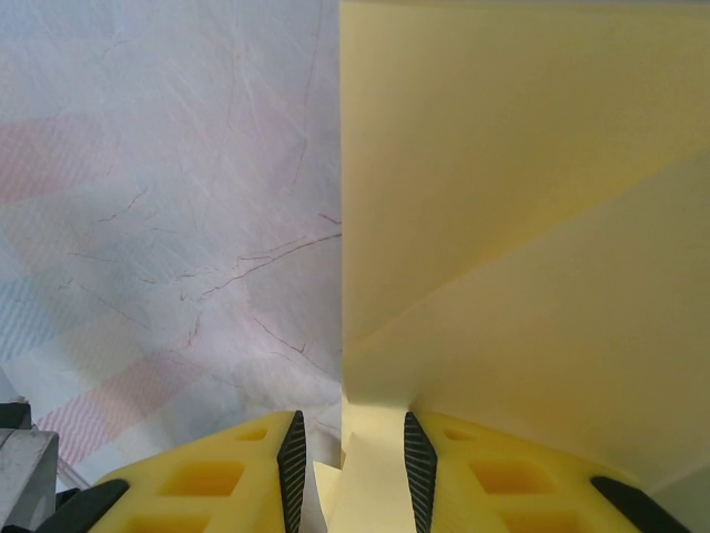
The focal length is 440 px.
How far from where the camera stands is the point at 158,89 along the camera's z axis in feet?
0.321

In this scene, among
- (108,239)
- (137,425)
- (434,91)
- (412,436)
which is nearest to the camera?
(434,91)

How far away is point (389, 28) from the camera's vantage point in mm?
60

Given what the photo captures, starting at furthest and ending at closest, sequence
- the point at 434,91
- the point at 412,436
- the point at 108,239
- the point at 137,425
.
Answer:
the point at 137,425, the point at 108,239, the point at 412,436, the point at 434,91

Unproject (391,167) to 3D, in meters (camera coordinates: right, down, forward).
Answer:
(0.007, -0.016, 0.070)

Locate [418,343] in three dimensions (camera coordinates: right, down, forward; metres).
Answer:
(0.013, 0.014, 0.081)

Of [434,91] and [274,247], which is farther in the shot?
[274,247]

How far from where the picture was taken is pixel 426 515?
0.074 metres

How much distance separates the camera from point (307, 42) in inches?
2.73

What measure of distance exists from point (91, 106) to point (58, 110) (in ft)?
0.078

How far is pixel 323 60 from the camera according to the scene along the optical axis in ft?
0.226

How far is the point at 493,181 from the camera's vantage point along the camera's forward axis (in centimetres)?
6.1

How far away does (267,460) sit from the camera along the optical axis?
6.9 centimetres

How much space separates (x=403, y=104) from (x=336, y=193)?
21 millimetres

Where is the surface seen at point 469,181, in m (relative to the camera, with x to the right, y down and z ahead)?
(0.017, -0.012, 0.063)

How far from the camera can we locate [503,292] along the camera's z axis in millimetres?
67

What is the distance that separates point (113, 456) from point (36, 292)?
0.130 meters

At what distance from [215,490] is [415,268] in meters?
0.048

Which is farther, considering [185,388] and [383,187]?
[185,388]

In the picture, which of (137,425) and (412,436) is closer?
(412,436)

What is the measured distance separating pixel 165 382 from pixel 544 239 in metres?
0.160

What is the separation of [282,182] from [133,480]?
0.056 meters

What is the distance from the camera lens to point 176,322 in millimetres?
144
